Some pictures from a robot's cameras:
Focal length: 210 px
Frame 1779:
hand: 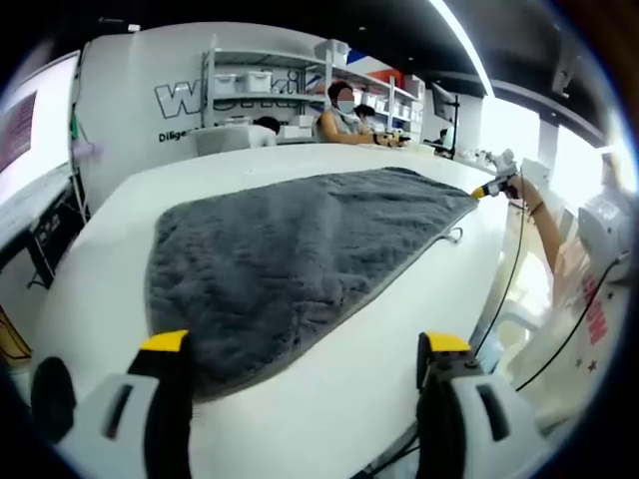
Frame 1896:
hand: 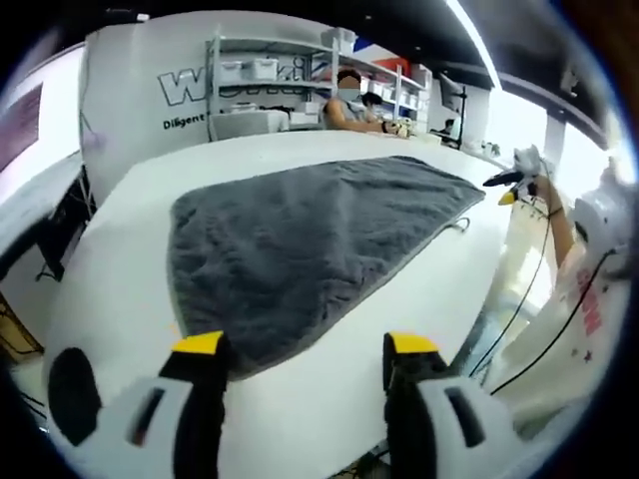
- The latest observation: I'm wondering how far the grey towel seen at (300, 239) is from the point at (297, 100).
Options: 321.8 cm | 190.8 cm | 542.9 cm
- 321.8 cm
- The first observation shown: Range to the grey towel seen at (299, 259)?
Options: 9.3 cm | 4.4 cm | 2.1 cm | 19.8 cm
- 19.8 cm
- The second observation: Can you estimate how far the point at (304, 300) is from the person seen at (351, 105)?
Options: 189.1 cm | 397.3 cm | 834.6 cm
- 189.1 cm
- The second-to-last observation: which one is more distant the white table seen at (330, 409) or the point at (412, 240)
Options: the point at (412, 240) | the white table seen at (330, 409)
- the point at (412, 240)
